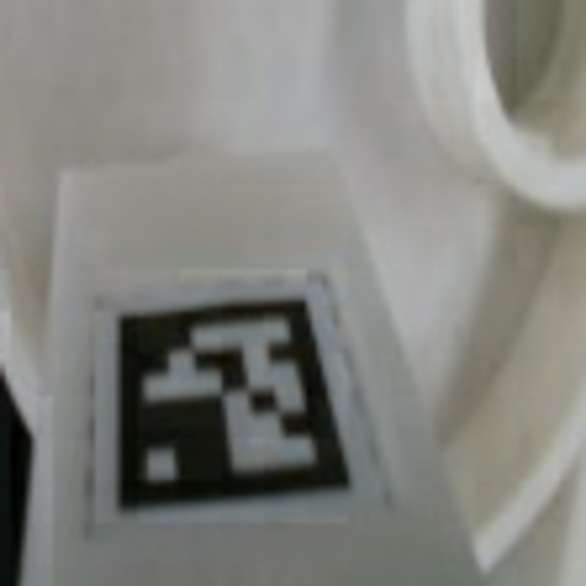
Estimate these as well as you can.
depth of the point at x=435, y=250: 15.1 cm.
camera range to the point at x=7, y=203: 13.7 cm.
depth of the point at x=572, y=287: 14.3 cm.
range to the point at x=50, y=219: 13.8 cm.
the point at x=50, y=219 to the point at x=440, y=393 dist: 6.9 cm.
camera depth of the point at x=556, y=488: 13.0 cm.
